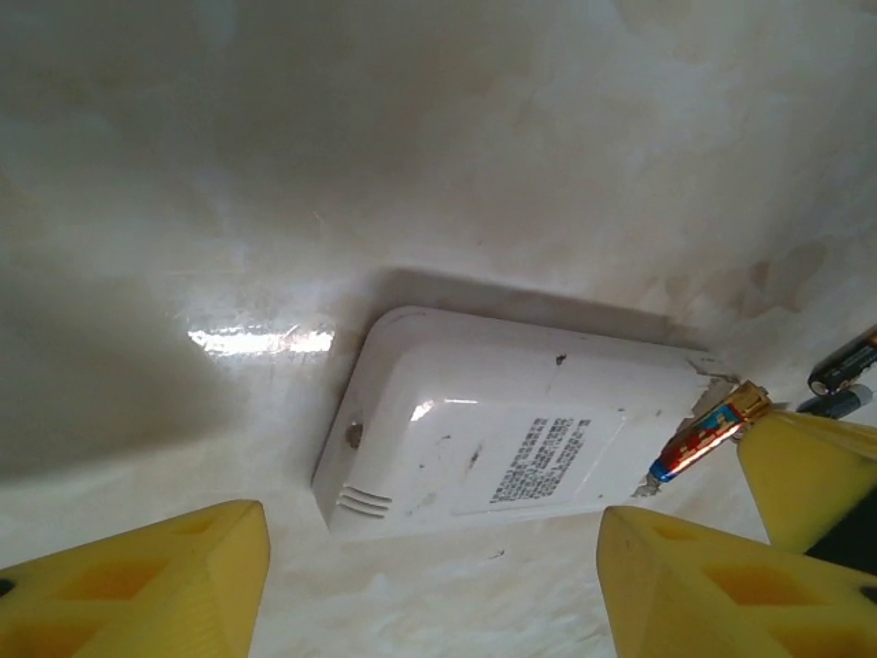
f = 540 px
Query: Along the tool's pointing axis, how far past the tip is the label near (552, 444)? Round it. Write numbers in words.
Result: Three centimetres
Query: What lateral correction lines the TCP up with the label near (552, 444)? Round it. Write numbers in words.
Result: Right by three centimetres
